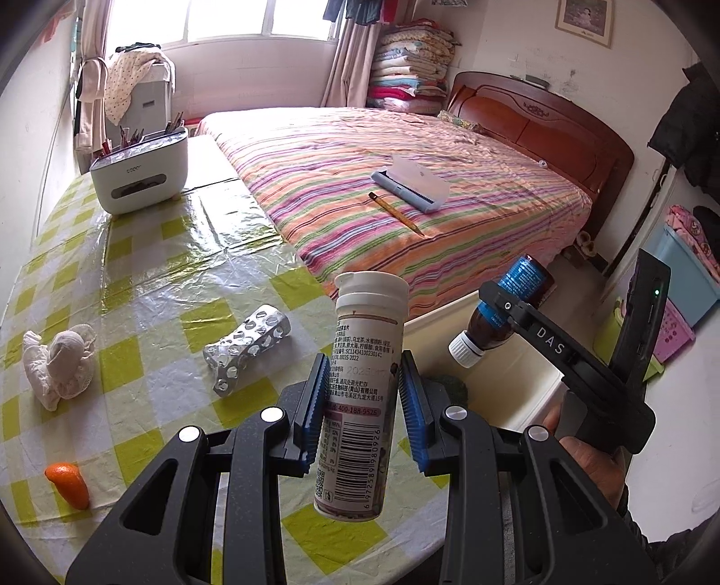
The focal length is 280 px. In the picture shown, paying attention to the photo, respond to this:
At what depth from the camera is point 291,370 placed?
0.778 ft

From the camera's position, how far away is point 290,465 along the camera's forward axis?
0.065m

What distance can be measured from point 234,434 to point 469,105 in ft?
8.789

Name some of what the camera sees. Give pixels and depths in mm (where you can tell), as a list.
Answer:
- bin (509, 396): 362 mm
- white tablet tube (360, 387): 98 mm
- crumpled foil blister pack (248, 347): 223 mm
- white pen-holder box (140, 176): 325 mm
- orange peel (68, 484)
- striped bed (330, 173): 555 mm

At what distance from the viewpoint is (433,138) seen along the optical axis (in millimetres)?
1135

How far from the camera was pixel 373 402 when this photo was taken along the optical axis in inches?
3.80

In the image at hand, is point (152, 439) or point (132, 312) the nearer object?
point (152, 439)

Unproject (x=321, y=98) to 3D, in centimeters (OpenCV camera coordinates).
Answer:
(-42.0, -204.6, 232.7)

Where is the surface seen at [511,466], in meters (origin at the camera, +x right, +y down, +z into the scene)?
(0.044, 0.051, 0.062)

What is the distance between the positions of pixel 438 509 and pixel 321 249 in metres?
0.341

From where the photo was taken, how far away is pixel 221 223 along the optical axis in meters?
0.381

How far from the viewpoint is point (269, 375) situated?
0.229 metres

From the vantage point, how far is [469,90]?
185.1cm

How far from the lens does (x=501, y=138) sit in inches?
68.44

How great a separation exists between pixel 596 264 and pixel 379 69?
2.630 metres

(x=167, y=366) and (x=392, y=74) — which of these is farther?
(x=392, y=74)

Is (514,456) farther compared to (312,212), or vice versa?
(312,212)

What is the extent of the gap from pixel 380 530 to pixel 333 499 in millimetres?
119
